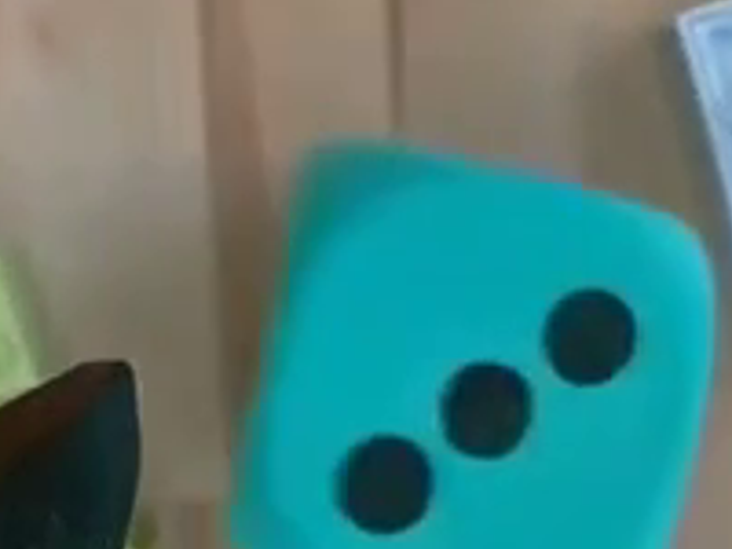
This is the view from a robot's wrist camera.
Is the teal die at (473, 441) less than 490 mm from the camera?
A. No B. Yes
B

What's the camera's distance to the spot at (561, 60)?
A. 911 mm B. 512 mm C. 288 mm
C

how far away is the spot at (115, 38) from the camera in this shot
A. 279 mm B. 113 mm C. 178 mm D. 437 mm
A

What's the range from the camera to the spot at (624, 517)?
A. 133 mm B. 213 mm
B

